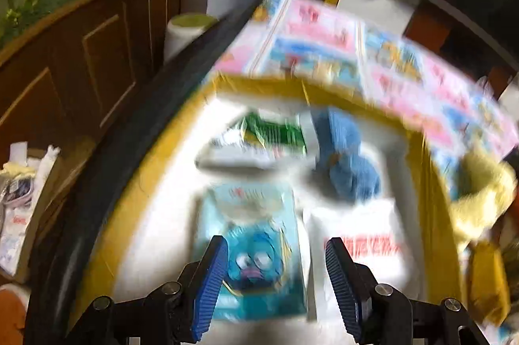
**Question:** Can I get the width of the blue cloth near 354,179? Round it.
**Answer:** About 3 centimetres

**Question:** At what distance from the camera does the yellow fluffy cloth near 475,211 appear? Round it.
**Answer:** About 17 centimetres

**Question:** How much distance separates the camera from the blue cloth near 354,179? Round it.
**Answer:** About 15 centimetres

